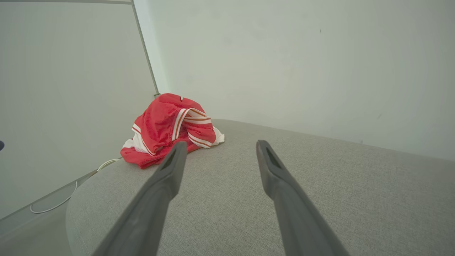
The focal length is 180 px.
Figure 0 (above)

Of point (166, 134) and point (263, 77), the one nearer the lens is point (166, 134).
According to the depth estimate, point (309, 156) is 34 centimetres from the camera.
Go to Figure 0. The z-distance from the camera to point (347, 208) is 22 centimetres.
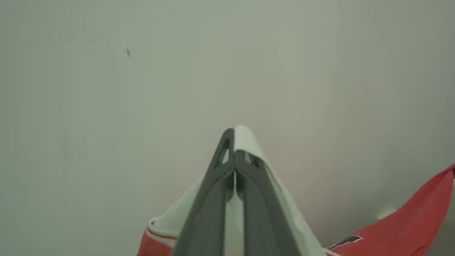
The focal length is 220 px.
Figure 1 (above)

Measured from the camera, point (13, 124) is 25 centimetres away.
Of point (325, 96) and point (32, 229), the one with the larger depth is point (325, 96).
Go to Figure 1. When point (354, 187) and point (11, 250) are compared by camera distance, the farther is point (354, 187).
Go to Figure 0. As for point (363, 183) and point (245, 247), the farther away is point (363, 183).
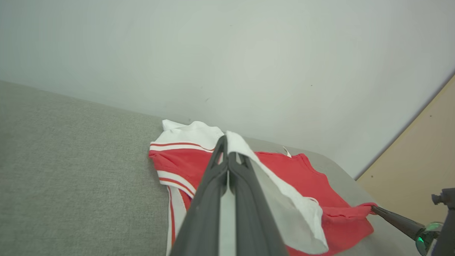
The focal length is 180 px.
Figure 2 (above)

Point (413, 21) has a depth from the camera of 73 centimetres.
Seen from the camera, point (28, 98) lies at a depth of 26 centimetres.
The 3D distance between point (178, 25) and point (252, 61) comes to 26 centimetres.
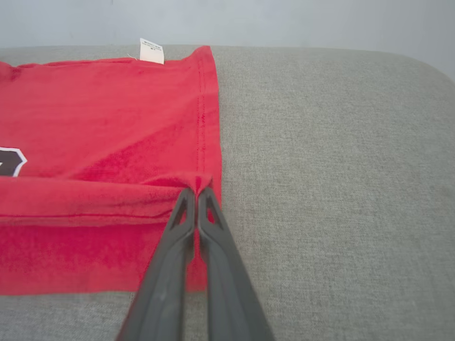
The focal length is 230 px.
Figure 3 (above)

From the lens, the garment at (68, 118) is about 17 centimetres away.
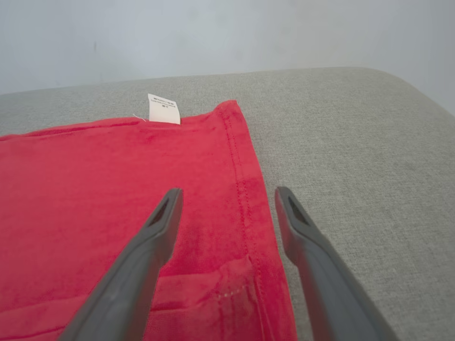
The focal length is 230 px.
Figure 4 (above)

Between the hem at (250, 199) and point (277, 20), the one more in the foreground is the hem at (250, 199).
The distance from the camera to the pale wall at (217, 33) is 47 centimetres.
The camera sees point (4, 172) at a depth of 17 centimetres.
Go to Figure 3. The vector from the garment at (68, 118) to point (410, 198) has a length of 25 centimetres.
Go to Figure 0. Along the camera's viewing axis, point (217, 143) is 43 centimetres out.
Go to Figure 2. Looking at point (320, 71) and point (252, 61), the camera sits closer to point (252, 61).
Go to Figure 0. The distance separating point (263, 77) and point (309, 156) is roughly 44 centimetres.
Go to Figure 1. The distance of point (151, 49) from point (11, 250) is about 32 centimetres.
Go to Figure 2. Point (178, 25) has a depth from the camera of 49 centimetres.
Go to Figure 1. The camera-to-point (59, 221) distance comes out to 30 centimetres.
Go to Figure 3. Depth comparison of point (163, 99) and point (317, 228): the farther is point (163, 99).
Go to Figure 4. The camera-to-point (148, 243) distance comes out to 7 centimetres.
